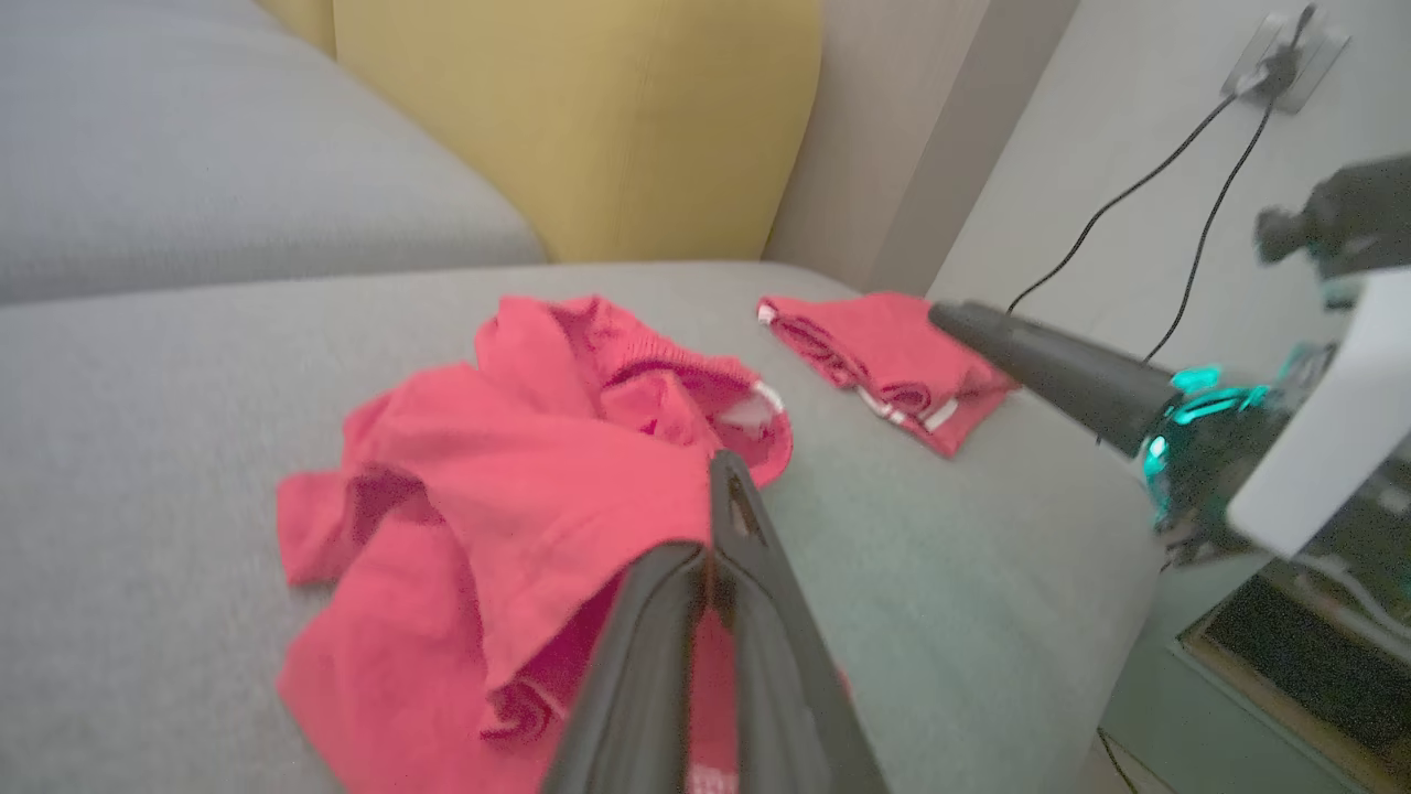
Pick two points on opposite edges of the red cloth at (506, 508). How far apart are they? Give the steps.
Physical span ≈ 20.3 cm
Endpoints: (318, 752), (646, 328)
Apparent span = √((646 - 318)² + (752 - 328)²) = 536 px
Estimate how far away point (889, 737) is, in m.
0.215
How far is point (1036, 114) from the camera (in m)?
0.740
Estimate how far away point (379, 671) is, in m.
0.145
